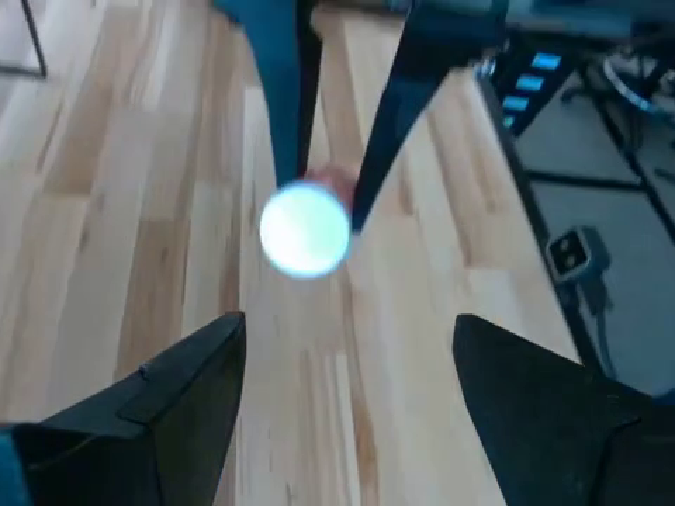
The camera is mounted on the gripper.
Measured along the approach axis, the fingertips are short of the pink bottle @ column 307, row 229 by 3.2cm.
The in-plane displacement between the gripper axis and the pink bottle @ column 307, row 229 amounts to 1.3cm left and 1.7cm up.
